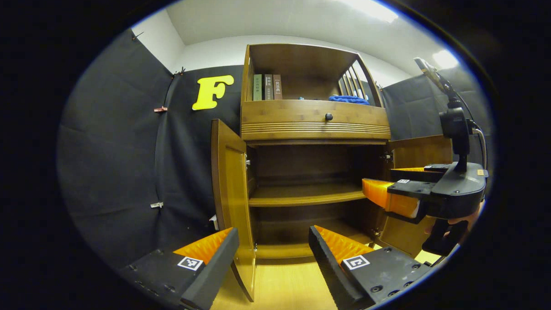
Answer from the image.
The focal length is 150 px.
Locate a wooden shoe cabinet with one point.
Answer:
x=315, y=125
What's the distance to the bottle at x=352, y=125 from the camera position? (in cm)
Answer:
not in this picture
